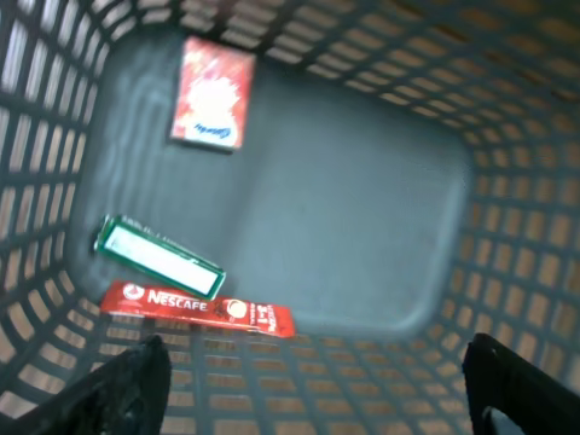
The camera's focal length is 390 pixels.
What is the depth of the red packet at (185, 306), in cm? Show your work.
True size ≈ 15.3 cm
Edge pixels: (105, 295), (292, 322)
Size in the image = sqrt((292 - 105)^2 + (322 - 295)^2) = 189 px
Distance from the camera = focal length * true size / size in the image = 390 * 15.3 / 189 = 31.6 cm
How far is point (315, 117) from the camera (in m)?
0.355
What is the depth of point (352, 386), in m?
0.300
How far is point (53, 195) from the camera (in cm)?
24.3
